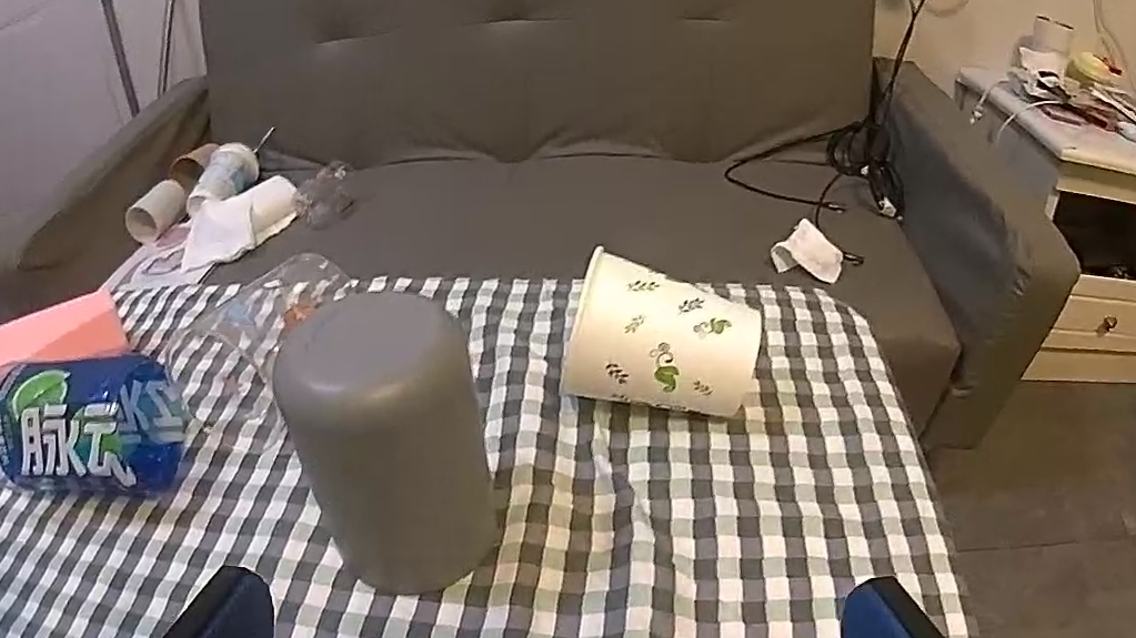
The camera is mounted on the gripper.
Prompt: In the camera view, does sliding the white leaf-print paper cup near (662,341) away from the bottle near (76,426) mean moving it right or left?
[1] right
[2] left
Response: [1]

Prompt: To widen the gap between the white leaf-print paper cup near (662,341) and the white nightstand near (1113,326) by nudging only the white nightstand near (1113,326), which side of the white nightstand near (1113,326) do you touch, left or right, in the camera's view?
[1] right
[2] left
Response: [2]

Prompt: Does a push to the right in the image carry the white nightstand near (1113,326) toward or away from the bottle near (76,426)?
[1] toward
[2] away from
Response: [2]

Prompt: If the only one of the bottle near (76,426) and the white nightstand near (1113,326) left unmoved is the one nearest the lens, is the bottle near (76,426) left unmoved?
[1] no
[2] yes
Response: [2]

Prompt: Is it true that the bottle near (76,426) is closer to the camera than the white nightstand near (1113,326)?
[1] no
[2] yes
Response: [2]

